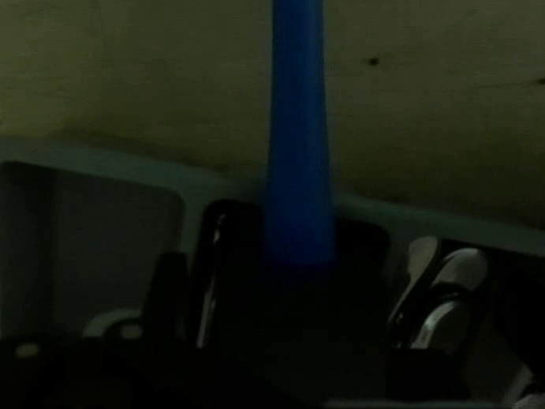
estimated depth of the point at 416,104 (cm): 20.9
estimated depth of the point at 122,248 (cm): 23.5
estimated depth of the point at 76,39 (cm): 19.6
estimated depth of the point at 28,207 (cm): 20.2
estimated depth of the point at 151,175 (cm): 17.4
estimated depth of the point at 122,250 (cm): 23.6
